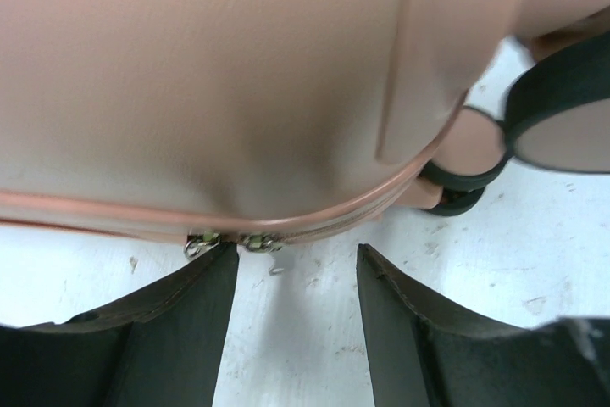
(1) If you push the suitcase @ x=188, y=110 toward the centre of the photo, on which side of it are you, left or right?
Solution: left
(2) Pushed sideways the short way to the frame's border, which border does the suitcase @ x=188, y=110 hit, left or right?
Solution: left
